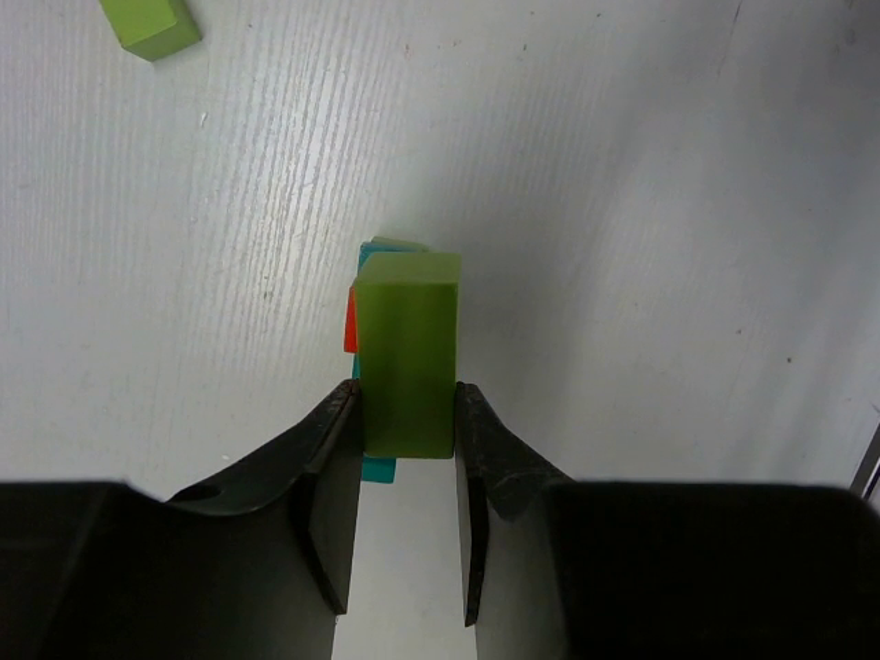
To grasp the lime green block @ column 404, row 289, what opening width is needed? No need to be exact. 2 cm
What size is the lime green block @ column 404, row 289 along its longest edge? No need to be exact. 5 cm
Say the depth of the lime green block @ column 404, row 289. No need to be exact. 12 cm
